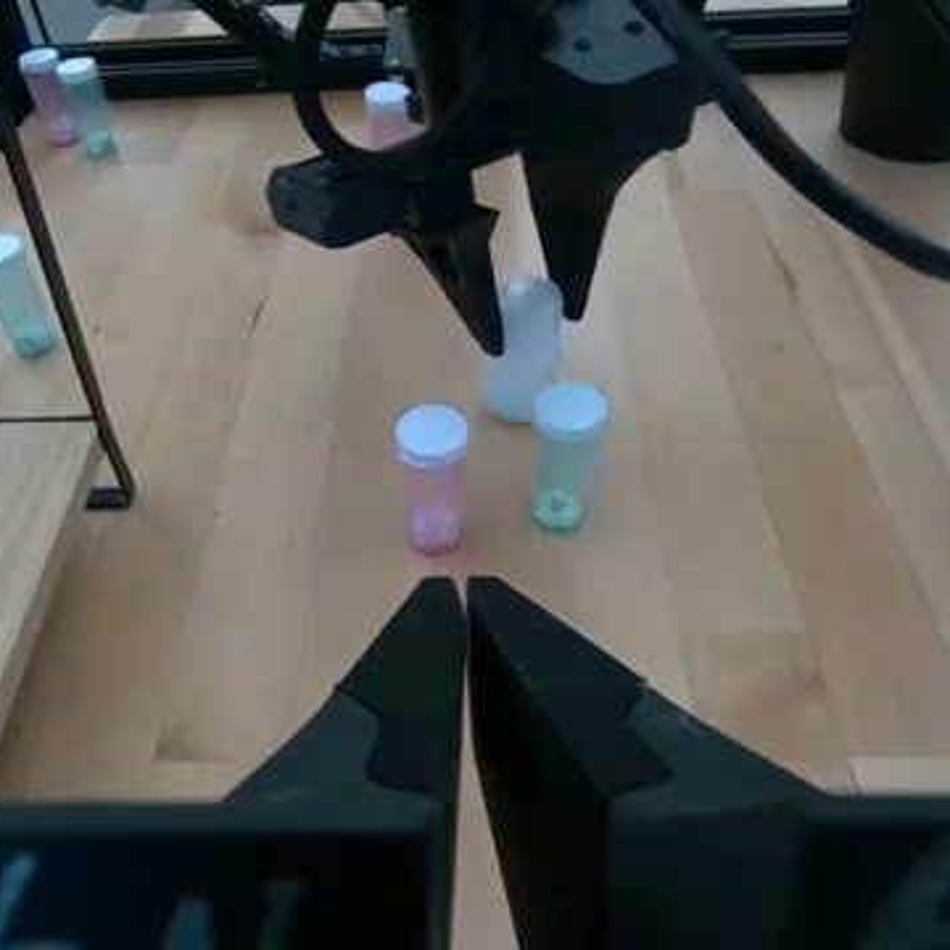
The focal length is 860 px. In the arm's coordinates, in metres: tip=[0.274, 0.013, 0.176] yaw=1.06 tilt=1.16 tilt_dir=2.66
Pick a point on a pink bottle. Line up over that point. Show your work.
Pink bottle: at (431, 434)
Where the gripper would land: below the image
Gap right in the image ≈ -0.002 m
Gap up in the image ≈ 0.172 m
Image right, in the arm's axes = (cos(yaw), sin(yaw)) = (cos(1.06), sin(1.06)) = (0.489, 0.872)
Image up, in the arm's axes = (-sin(yaw), cos(yaw)) = (-0.872, 0.489)
Move = gap right * image right + gap up * image up = -0.002 * (0.489, 0.872) + 0.172 * (-0.872, 0.489) = (-0.151, 0.082) m
New position = tip + move = (0.274, 0.013) + (-0.151, 0.082) = (0.123, 0.095) m
Distance to move = sqrt((-0.151)^2 + 0.082^2) = 0.172 m
Lined up before moving (within 0.02 m)? 0.172 >= 0.02, so no
